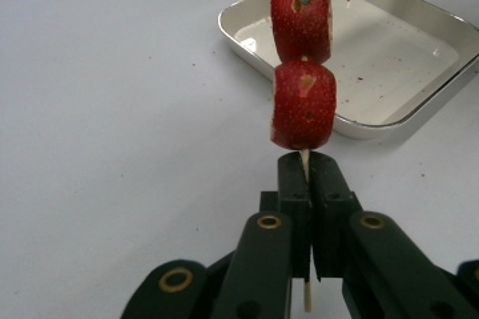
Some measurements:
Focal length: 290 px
the bumpy red fruit chunk at (x=304, y=85) how wide
Give it in inches. Return JSON.
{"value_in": 0.7}
